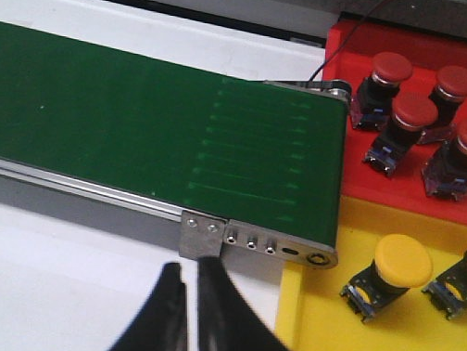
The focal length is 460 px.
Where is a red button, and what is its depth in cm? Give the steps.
Pixel: (392, 67)
Edge pixels: (372, 67), (411, 67)
Apparent size = 411 − 372 = 39 px
Actual size ≈ 3.4 cm
Depth = focal length × actual size / apparent size = 460 × 3.4 / 39 = 40.1 cm
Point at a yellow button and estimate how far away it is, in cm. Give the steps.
Pixel: (403, 260)
Edge pixels: (374, 260), (431, 260)
Apparent size = 431 − 374 = 57 px
Actual size ≈ 3.6 cm
Depth = focal length × actual size / apparent size = 460 × 3.6 / 57 = 29.1 cm
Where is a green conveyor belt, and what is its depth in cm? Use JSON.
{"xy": [228, 148], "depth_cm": 36.5}
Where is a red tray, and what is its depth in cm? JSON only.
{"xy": [429, 53], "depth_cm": 52.4}
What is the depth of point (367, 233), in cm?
40.3
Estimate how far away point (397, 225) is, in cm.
39.3
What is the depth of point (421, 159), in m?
0.458
